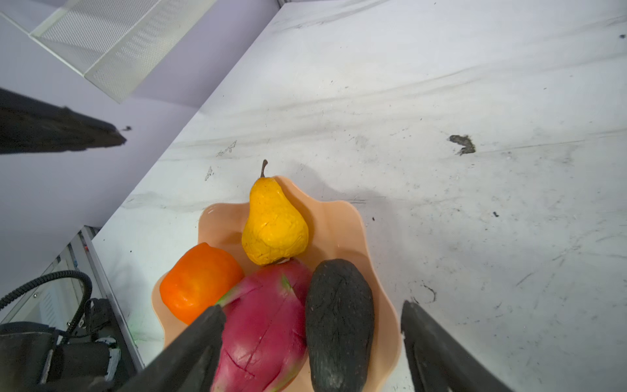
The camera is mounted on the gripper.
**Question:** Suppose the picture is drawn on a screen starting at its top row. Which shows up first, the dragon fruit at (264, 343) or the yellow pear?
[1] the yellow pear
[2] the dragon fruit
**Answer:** 1

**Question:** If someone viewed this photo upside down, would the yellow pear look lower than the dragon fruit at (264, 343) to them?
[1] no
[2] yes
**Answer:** 2

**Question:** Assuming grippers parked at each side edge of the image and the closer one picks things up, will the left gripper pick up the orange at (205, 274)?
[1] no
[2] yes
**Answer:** 2

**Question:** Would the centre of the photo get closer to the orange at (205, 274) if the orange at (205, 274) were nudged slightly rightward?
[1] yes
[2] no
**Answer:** 1

